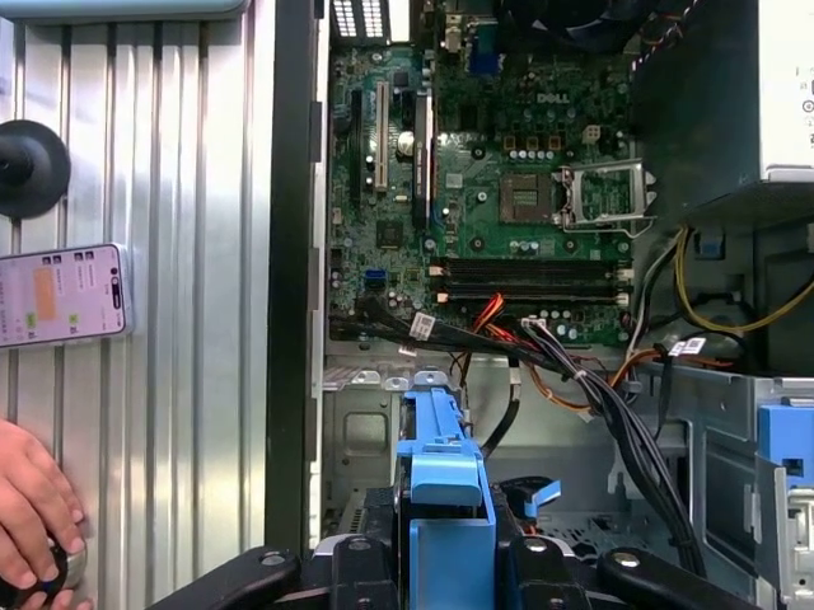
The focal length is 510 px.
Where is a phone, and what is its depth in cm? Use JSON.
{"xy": [66, 295], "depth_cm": 41.6}
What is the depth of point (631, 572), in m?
0.102
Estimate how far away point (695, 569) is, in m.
0.278
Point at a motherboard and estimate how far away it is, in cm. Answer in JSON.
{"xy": [462, 142], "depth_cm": 41.2}
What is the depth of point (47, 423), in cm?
42.2
